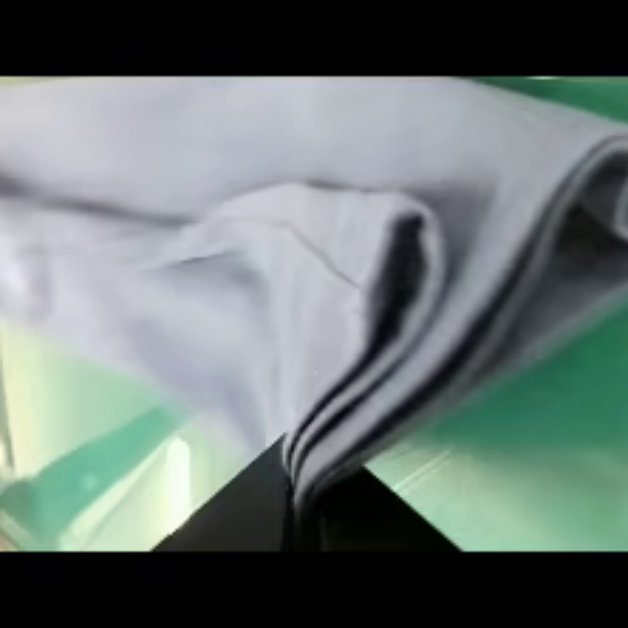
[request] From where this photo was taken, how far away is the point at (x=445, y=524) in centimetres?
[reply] 31.3 centimetres
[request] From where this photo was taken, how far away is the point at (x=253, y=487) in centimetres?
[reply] 12.7 centimetres
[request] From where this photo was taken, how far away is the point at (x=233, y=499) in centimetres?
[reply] 11.9 centimetres
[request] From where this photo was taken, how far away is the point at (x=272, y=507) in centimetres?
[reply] 11.8 centimetres
